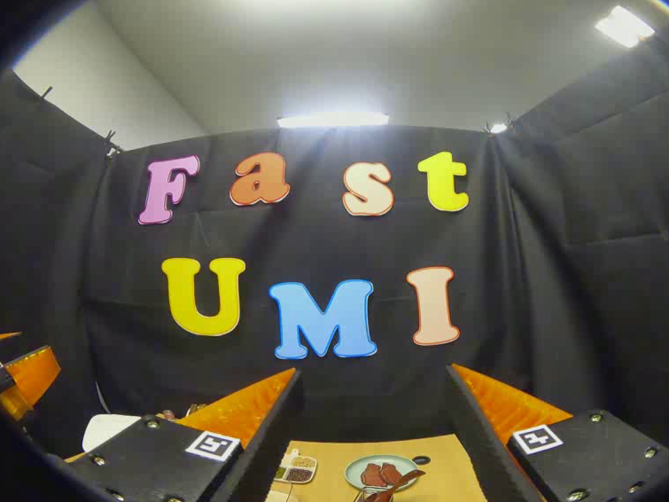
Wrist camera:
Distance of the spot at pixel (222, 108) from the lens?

106.1 inches

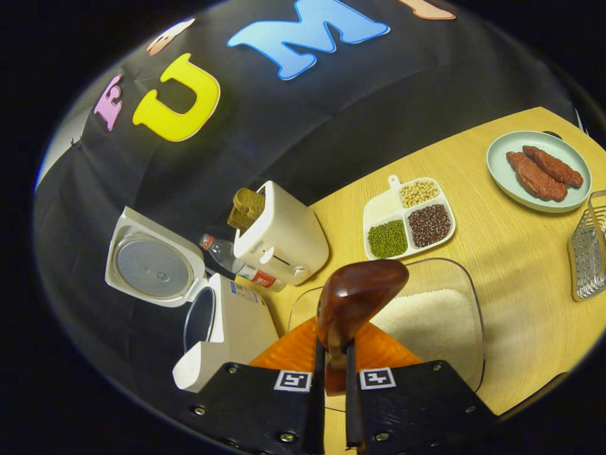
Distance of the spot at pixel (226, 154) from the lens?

21.4 inches

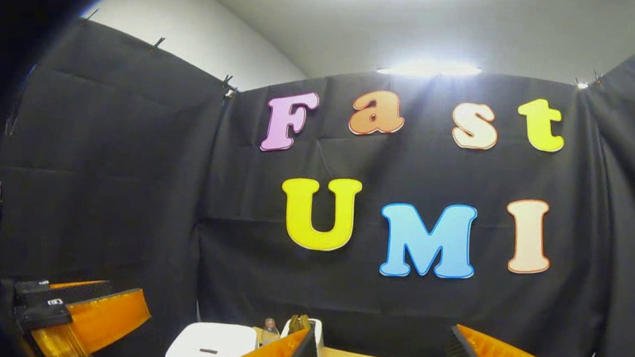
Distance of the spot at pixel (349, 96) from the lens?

45.9 inches

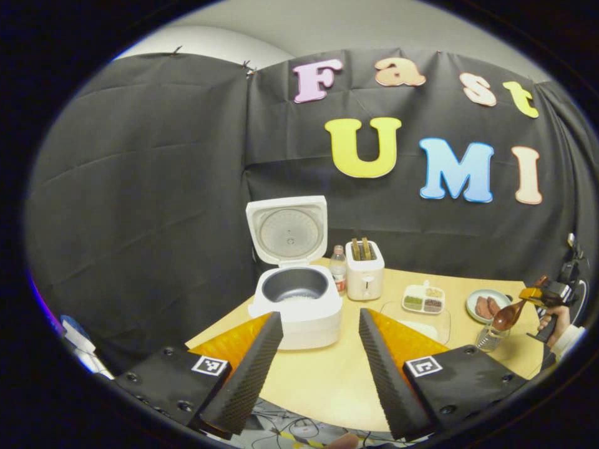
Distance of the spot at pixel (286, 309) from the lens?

19.0 inches

